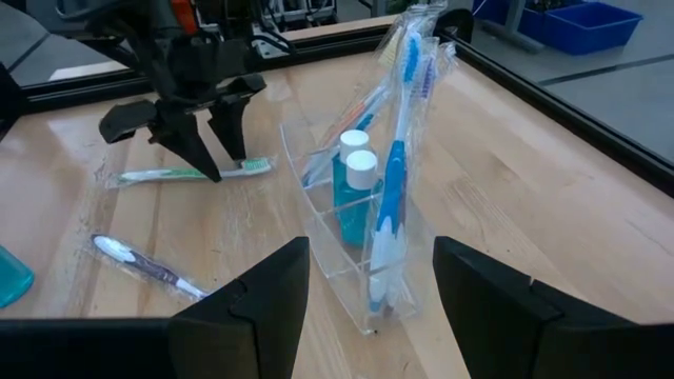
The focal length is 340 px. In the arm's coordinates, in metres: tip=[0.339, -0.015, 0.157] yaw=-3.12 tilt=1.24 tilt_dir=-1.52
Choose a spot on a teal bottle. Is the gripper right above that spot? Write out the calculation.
Teal bottle: at (17, 277)
Spot straight below the gripper: below the image
Offset right in the image ~ -0.298 m
Offset up in the image ~ 0.101 m
Image right, in the arm's axes = (cos(yaw), sin(yaw)) = (cos(-3.12), sin(-3.12)) = (-1.000, -0.022)
Image up, in the arm's axes = (-sin(yaw), cos(yaw)) = (0.022, -1.000)
Move = offset right * image right + offset up * image up = -0.298 * (-1.000, -0.022) + 0.101 * (0.022, -1.000) = (0.300, -0.094) m
Target = tip + move = (0.339, -0.015) + (0.300, -0.094) = (0.639, -0.109) m
Distance to move = sqrt(0.300**2 + (-0.094)**2) = 0.314 m
Lined up (within 0.02 m)? 0.314 >= 0.02, so no
